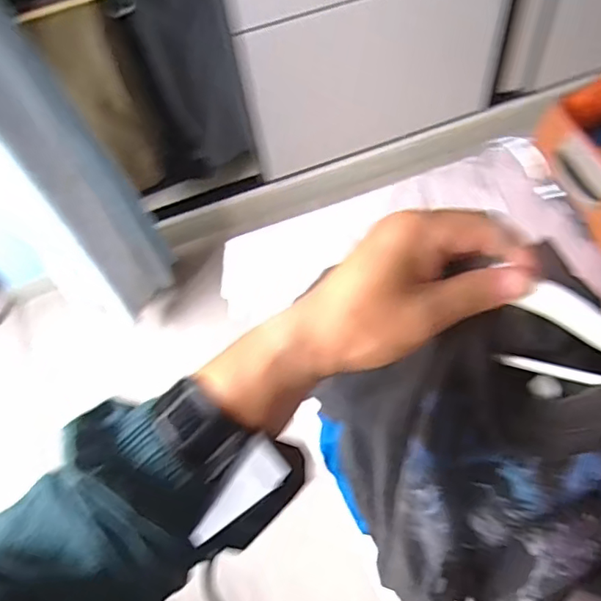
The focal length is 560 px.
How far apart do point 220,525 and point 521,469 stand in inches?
10.35

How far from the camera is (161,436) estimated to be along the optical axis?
301 millimetres

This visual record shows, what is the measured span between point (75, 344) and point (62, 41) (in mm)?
887

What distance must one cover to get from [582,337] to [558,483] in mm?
149

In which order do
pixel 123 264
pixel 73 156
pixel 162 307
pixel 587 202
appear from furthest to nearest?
pixel 162 307
pixel 123 264
pixel 73 156
pixel 587 202

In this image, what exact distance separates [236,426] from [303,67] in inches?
59.59

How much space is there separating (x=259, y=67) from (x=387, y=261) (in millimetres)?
1413

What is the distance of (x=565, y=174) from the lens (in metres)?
1.211

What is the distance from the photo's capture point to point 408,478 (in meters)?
0.517

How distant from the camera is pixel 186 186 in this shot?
6.083ft

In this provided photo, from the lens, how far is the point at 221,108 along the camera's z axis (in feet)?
5.798

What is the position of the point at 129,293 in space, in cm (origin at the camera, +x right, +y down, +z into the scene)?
(-48.6, -1.7, 165.3)

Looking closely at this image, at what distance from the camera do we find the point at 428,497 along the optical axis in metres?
0.500

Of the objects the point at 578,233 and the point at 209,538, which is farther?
the point at 578,233

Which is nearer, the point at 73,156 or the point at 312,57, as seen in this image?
the point at 73,156

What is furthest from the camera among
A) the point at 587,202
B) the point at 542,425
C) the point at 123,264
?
the point at 123,264

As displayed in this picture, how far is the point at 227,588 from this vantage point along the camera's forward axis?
1.288 meters

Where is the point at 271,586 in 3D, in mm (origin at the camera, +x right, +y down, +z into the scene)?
(-69, 685, 1301)

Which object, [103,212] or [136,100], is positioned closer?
[103,212]

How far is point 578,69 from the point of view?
6.348ft

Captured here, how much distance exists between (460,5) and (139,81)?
0.924 meters

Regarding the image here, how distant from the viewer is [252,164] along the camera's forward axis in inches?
74.95

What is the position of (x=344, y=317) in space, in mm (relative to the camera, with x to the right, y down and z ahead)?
(23, 9, 295)
